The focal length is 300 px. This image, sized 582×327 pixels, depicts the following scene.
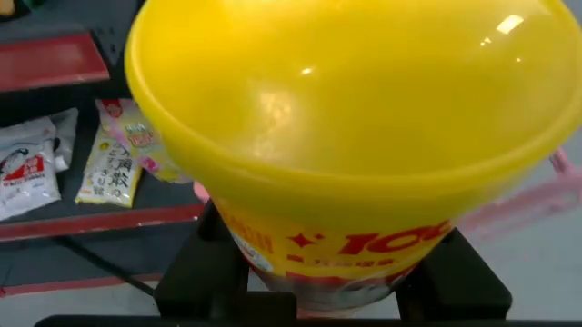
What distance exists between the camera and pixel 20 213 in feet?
2.146

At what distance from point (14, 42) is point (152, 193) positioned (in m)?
0.418

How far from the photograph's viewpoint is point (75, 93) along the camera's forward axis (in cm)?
72.5

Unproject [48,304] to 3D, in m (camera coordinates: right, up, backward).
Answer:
(-0.805, -0.473, -0.998)

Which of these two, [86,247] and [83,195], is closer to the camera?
[83,195]

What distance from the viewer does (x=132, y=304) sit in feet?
3.228

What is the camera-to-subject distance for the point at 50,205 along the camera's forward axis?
26.02 inches

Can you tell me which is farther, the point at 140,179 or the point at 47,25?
the point at 140,179

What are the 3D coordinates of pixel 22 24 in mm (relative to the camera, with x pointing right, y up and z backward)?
(-251, 131, -281)

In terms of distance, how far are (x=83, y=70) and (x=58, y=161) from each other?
0.514 meters

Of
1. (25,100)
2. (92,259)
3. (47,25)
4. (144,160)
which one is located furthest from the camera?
(92,259)

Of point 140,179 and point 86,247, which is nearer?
point 140,179

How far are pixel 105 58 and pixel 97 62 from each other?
0.011 meters

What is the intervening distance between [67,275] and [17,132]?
53.9 cm

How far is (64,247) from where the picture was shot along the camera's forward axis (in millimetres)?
1024

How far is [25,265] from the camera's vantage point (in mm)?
1011

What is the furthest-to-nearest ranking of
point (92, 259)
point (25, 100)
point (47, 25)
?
1. point (92, 259)
2. point (25, 100)
3. point (47, 25)

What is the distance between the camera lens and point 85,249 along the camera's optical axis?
1018 millimetres

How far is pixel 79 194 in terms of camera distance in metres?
0.647

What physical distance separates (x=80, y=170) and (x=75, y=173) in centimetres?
1.4

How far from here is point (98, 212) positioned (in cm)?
64.5

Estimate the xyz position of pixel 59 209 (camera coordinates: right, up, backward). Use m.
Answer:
(-0.507, -0.101, -0.656)

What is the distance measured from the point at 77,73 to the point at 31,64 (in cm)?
4.1
